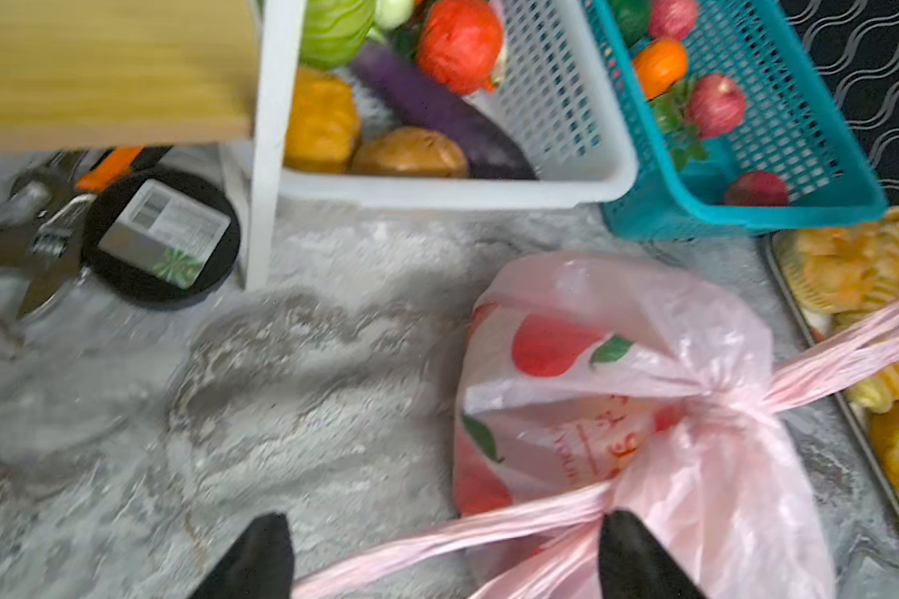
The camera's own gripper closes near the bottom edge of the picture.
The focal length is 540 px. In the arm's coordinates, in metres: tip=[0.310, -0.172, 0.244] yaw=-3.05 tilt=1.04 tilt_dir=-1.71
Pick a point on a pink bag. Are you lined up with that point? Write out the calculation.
Pink bag: pixel (626, 390)
Spot straight below the gripper: (282, 571)
Error right in the image ≈ 0.132 m
Error up in the image ≈ 0.065 m
Image right, in the arm's axes = (cos(yaw), sin(yaw)) = (cos(-3.05), sin(-3.05)) = (-0.996, -0.091)
Image up, in the arm's axes = (-sin(yaw), cos(yaw)) = (0.091, -0.996)
Move = error right · image right + error up · image up = 0.132 · (-0.996, -0.091) + 0.065 · (0.091, -0.996) = (-0.126, -0.077) m
New position = tip + move = (0.310, -0.172) + (-0.126, -0.077) = (0.184, -0.249) m
Distance to move = √((-0.126)² + (-0.077)²) = 0.148 m
Lined up (within 0.02 m)? 0.148 ≥ 0.02, so no
